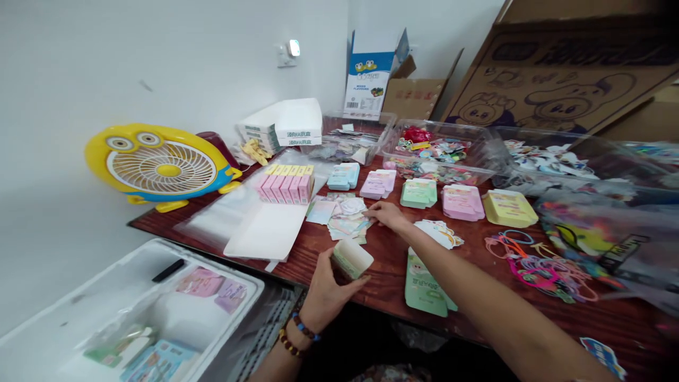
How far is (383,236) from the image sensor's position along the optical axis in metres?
0.41

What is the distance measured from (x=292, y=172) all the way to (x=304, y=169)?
0.04 m

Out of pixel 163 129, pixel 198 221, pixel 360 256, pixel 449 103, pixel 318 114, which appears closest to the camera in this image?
pixel 360 256

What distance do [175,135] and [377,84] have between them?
94.5 cm

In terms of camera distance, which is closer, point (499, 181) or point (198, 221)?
point (198, 221)

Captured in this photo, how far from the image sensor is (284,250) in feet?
1.17

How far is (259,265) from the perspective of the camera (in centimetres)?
36.7

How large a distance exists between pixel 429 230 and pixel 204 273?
0.78m

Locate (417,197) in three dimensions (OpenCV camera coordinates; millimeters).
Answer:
(236, 25, 472)

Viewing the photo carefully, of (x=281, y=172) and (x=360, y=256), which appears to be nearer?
(x=360, y=256)

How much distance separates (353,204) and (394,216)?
134mm

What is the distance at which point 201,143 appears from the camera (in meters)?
0.43

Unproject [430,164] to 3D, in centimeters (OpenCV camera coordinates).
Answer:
(35.6, -12.7, 61.1)

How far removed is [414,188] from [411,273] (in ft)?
0.99

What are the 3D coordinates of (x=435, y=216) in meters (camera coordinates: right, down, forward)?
(0.287, 0.099, 0.471)

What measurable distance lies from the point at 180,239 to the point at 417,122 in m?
1.02

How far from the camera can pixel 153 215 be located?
48.4cm

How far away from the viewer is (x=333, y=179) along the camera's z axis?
529 mm

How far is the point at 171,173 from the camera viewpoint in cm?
41.0

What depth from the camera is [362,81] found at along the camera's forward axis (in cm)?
87.5

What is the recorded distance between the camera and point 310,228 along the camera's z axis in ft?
1.44

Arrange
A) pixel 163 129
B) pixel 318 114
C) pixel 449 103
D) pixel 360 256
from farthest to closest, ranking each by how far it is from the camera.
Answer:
pixel 449 103 > pixel 318 114 > pixel 163 129 > pixel 360 256

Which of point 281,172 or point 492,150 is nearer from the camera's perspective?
point 281,172
